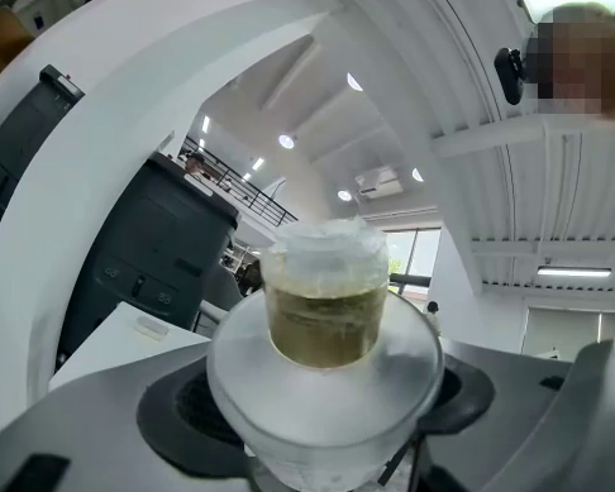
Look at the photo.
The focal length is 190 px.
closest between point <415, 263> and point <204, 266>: point <204, 266>
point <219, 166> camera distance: 19 feet
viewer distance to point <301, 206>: 23 feet
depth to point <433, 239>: 16 feet
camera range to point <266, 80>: 15 feet
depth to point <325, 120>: 16 feet
